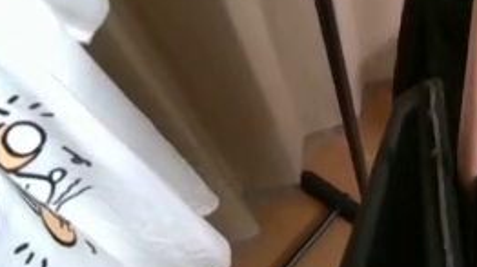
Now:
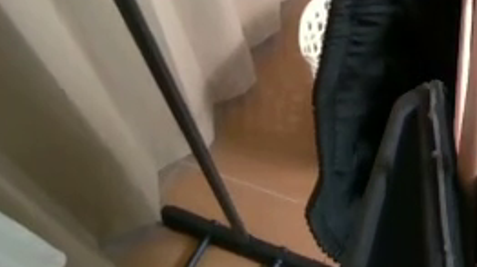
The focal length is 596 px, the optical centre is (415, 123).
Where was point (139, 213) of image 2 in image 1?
[282, 172]
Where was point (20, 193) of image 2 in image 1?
[193, 136]
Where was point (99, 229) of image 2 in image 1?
[246, 180]
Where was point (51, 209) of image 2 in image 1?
[213, 155]
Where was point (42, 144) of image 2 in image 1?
[217, 95]
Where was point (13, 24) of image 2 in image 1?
out of view
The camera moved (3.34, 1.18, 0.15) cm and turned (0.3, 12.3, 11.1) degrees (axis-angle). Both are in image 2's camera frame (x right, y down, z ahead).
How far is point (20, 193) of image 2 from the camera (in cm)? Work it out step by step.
Same point in image 1: (193, 136)
Lens distortion: too large to triangulate
Estimated depth ~ 83.8 cm
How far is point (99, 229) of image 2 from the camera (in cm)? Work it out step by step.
Same point in image 1: (246, 180)
Lens distortion: too large to triangulate
Estimated depth ~ 115.2 cm
